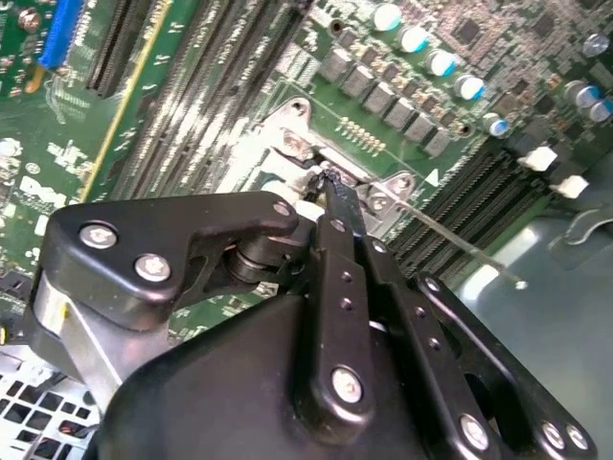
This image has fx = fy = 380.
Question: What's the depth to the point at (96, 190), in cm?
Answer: 14.4 centimetres

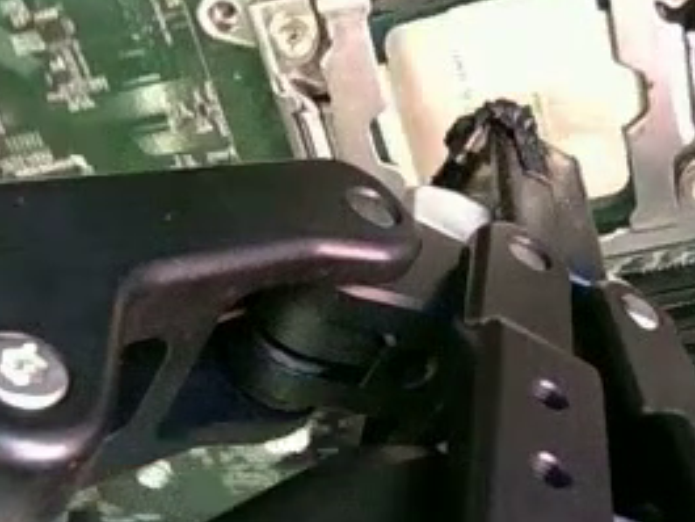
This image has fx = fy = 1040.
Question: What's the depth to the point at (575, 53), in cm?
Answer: 18.5 centimetres

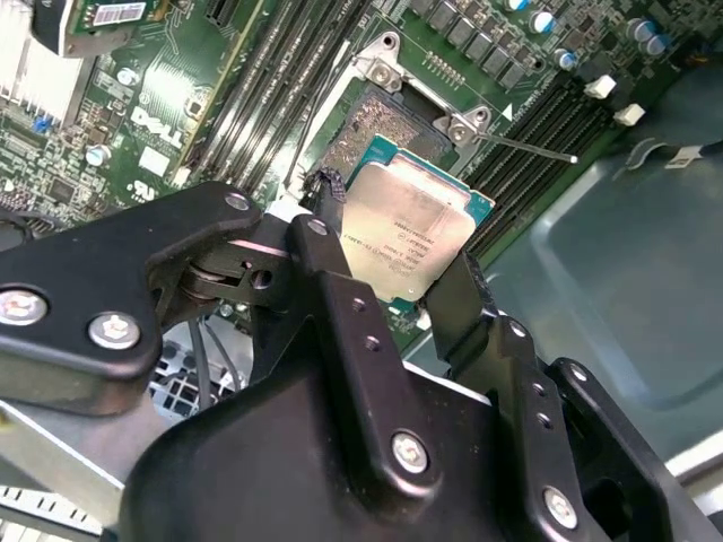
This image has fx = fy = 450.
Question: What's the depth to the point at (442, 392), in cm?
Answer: 8.9 centimetres

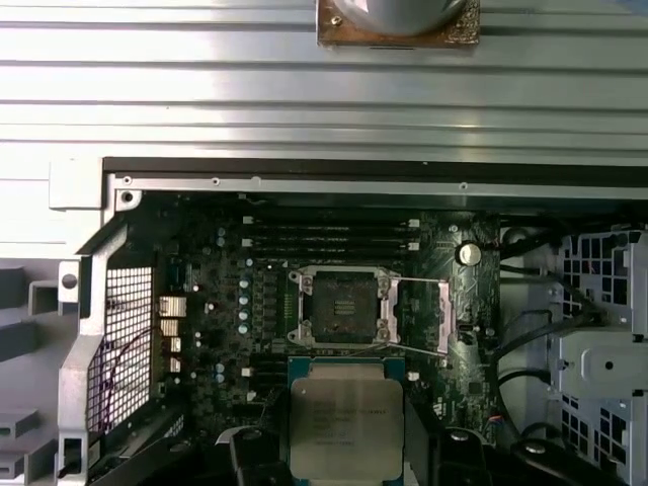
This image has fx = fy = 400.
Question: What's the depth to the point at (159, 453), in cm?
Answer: 10.0 centimetres

